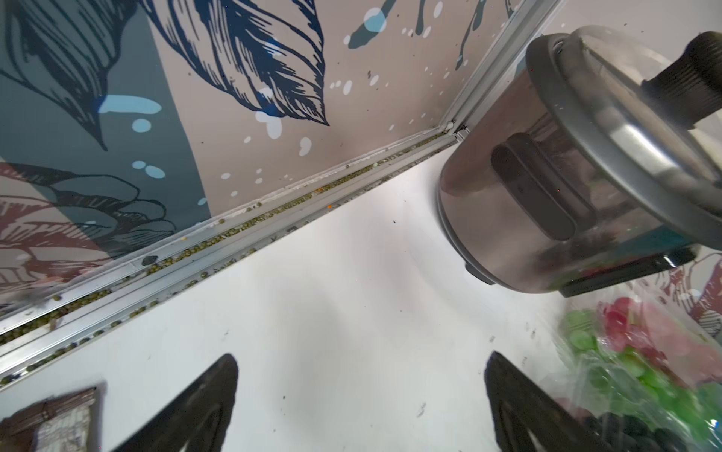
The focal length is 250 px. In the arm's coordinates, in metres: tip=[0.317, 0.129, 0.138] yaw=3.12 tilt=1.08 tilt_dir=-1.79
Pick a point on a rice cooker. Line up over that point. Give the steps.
Rice cooker: at (528, 188)
Going straight down, the gripper lands at: (302, 381)
Offset right in the image ≈ 0.120 m
Offset up in the image ≈ 0.104 m
Image right, in the arm's axes = (cos(yaw), sin(yaw)) = (cos(3.12), sin(3.12)) = (-1.000, 0.022)
Image up, in the arm's axes = (-sin(yaw), cos(yaw)) = (-0.022, -1.000)
Move = offset right × image right + offset up × image up = 0.120 × (-1.000, 0.022) + 0.104 × (-0.022, -1.000) = (-0.122, -0.101) m
Target = tip + move = (0.317, 0.129) + (-0.122, -0.101) = (0.195, 0.028) m
Length of the move = √((-0.122)² + (-0.101)²) = 0.158 m
Already lined up (within 0.02 m)? 0.158 ≥ 0.02, so no
